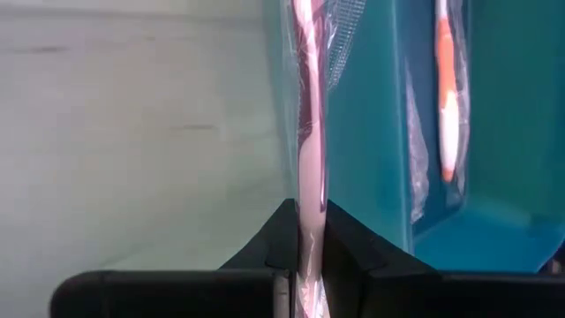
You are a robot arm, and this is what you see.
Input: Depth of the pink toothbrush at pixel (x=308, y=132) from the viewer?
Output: Around 0.078m.
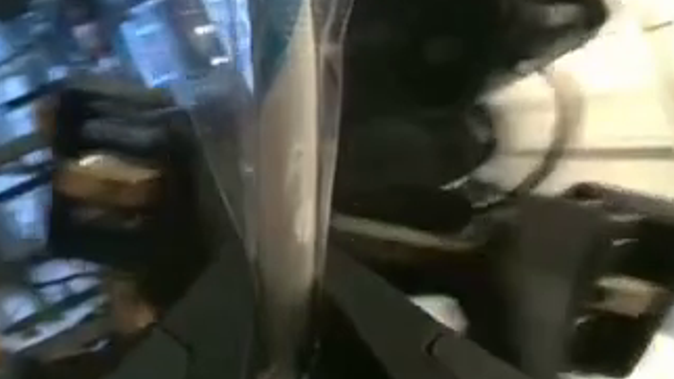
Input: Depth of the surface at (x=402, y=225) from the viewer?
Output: Around 0.203m.
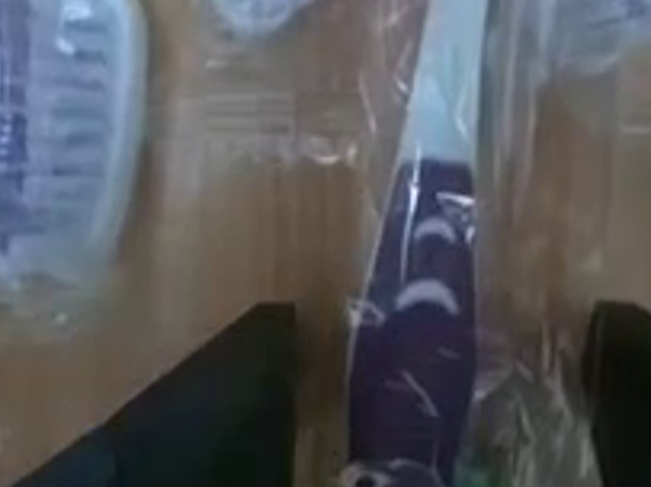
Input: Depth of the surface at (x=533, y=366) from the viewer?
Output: Around 0.102m.
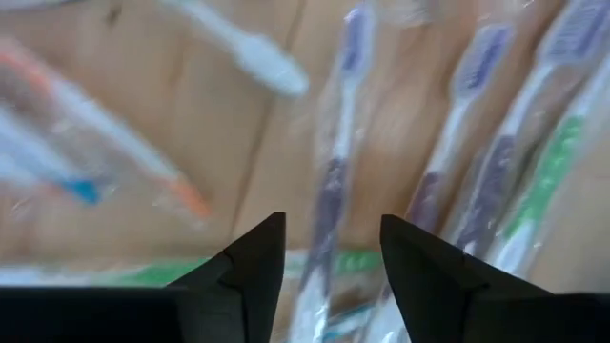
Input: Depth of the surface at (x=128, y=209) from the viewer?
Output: Around 0.146m.
